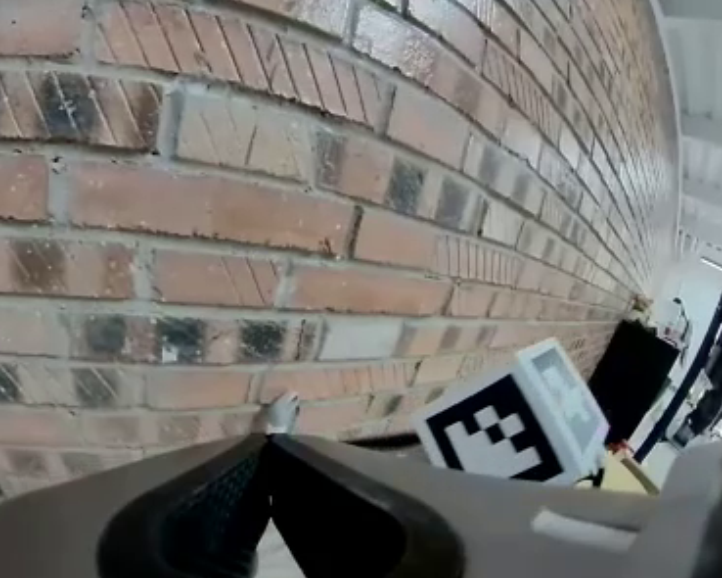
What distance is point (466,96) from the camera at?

Roughly 311 millimetres.

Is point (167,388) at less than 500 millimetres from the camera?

Yes.

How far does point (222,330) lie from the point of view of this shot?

Roughly 245 millimetres.

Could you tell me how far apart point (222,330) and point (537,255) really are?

Roughly 551 millimetres.

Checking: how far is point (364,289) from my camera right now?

Roughly 324 millimetres.

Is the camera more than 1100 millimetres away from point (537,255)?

No.

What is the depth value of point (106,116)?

Roughly 133 millimetres.

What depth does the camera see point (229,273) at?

Roughly 230 millimetres.

